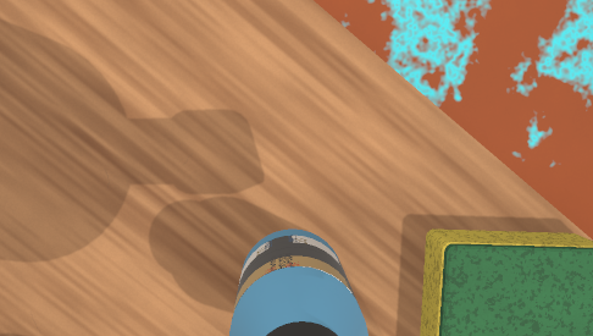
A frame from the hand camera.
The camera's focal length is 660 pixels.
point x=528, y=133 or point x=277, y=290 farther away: point x=528, y=133
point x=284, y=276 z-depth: 21 cm
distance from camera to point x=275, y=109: 29 cm
